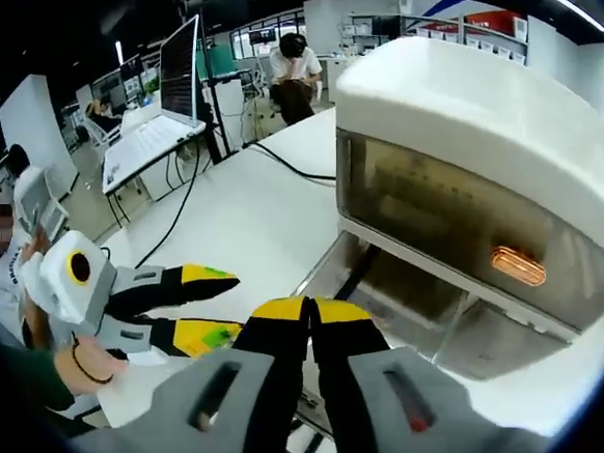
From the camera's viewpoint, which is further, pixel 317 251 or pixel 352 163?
pixel 317 251

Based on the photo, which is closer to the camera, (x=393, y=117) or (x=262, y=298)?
(x=393, y=117)

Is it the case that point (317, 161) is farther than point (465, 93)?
Yes

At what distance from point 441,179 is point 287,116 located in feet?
6.473

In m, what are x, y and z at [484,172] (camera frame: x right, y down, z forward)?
(0.070, -0.018, 0.061)

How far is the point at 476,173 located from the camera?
6.4cm

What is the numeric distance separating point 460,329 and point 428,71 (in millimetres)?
175

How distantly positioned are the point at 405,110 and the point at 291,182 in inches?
14.10

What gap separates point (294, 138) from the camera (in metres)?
0.560

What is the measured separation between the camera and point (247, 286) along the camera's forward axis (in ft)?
0.912

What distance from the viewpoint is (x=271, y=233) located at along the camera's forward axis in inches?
13.28

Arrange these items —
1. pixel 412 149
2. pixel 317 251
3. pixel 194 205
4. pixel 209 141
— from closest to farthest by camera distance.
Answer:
1. pixel 412 149
2. pixel 317 251
3. pixel 194 205
4. pixel 209 141

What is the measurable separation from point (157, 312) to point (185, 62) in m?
0.487

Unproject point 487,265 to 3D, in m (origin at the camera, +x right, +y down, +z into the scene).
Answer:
(0.095, 0.024, 0.082)

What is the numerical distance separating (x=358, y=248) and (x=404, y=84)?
0.427ft

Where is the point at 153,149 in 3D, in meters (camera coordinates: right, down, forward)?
(-0.314, -0.151, 0.361)

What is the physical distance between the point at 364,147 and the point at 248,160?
0.454 m

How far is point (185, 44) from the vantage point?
0.298 metres

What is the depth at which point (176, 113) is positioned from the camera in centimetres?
44.3

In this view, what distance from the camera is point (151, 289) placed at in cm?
13.3

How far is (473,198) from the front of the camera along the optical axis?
0.235 ft

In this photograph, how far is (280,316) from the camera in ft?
0.283

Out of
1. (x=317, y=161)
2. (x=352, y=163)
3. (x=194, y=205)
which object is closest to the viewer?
(x=352, y=163)
